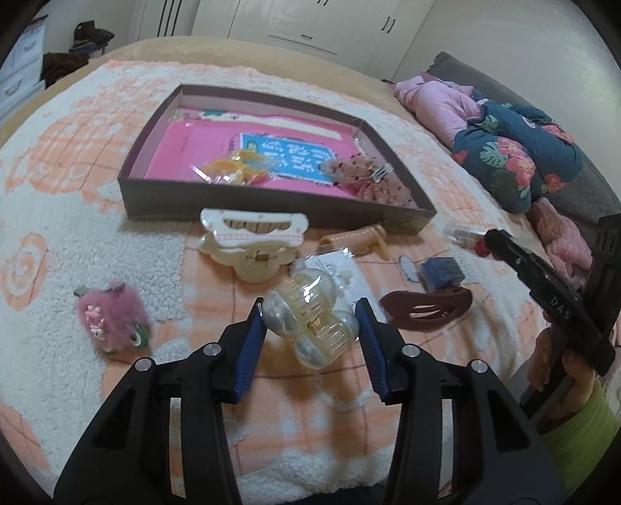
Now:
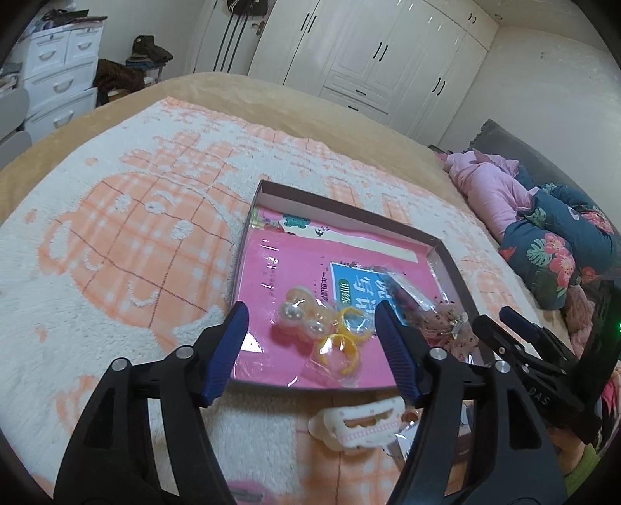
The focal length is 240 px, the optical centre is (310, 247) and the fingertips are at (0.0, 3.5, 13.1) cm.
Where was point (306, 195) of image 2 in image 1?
[221, 90]
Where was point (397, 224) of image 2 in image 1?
[314, 106]
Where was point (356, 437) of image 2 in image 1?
[239, 238]
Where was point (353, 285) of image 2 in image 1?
[262, 145]
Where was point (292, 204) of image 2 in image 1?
[209, 100]
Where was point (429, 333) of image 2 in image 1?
[347, 179]
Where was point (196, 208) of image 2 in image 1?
[128, 115]
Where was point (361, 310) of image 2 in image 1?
[268, 158]
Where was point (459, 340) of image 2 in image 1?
[384, 187]
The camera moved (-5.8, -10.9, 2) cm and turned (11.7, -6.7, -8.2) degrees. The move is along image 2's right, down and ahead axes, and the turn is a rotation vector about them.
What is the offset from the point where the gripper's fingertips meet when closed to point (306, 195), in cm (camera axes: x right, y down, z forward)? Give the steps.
Same point in image 1: (221, 90)
Lens distortion: too large to triangulate
Depth by eye ≈ 29.4 cm
Right of the camera = (x - centre x) * depth / focal length = (306 - 310) * 29.4 / 240 = -0.5 cm
Down from the camera = (y - centre y) * depth / focal length = (195 - 247) * 29.4 / 240 = -6.4 cm
Offset = (right, down, depth) - fingertips = (-0.5, -6.4, 29.4) - (0.0, 3.5, 13.1) = (-0.5, -9.9, 16.3) cm
Between the fingers? no
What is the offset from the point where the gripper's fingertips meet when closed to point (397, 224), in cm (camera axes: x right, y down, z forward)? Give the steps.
Same point in image 1: (314, 106)
Lens distortion: too large to triangulate
Depth by eye ≈ 33.5 cm
Right of the camera ≈ 12.8 cm
Down from the camera ≈ -3.4 cm
Offset = (right, down, depth) - fingertips = (12.8, -3.4, 33.5) - (0.0, 3.5, 13.1) = (12.8, -6.9, 20.4) cm
Between the fingers? no
